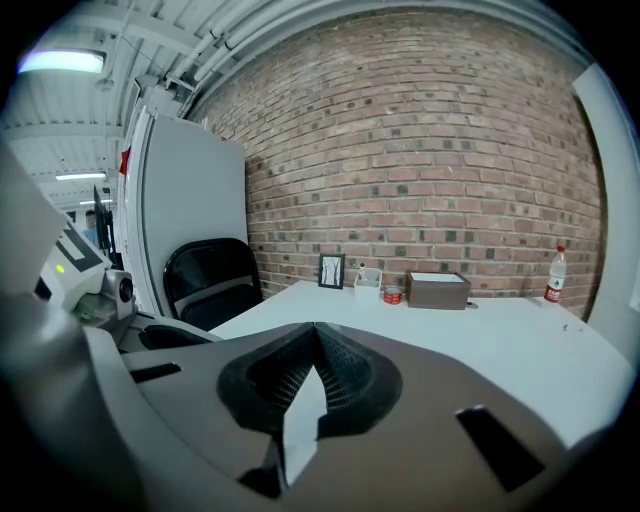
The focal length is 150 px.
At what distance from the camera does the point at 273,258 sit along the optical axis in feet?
2.684

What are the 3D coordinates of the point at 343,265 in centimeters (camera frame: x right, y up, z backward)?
(10.6, -6.0, -62.7)

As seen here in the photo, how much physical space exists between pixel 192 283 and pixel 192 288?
0.063 feet

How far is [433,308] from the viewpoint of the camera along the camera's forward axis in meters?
0.397

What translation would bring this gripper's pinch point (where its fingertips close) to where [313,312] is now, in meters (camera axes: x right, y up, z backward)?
(-0.009, -0.144, -0.358)

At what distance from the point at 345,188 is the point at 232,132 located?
0.979 m

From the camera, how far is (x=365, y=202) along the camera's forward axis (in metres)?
0.564

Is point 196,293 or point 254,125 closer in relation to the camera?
point 196,293

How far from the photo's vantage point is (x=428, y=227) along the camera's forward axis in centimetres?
47.6

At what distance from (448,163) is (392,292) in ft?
1.690

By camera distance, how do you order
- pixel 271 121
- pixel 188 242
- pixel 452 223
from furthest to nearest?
pixel 271 121 → pixel 188 242 → pixel 452 223

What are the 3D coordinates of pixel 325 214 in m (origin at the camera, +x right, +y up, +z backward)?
(0.031, 0.161, -0.646)

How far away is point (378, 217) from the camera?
553mm

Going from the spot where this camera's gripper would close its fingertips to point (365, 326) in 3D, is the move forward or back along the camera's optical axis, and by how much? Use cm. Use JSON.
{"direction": "forward", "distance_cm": 26.8}

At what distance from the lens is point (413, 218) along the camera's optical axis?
0.496 metres

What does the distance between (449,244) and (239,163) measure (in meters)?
1.028

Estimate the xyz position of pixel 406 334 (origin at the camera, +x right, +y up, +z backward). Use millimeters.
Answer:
(221, -209, -319)

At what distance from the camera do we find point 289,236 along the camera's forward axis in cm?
74.7

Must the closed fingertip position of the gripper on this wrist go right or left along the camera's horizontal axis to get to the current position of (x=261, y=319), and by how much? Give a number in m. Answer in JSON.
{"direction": "left", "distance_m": 0.168}

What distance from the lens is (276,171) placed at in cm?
72.1

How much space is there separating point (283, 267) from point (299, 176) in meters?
0.471

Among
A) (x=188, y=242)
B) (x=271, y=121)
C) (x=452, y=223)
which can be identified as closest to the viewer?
(x=452, y=223)

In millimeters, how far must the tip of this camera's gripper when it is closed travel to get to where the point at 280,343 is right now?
36

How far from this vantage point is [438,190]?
0.437 metres

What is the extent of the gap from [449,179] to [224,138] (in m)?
0.999

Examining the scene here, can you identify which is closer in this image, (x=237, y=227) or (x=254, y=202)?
(x=237, y=227)

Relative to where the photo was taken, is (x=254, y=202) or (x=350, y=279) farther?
(x=254, y=202)
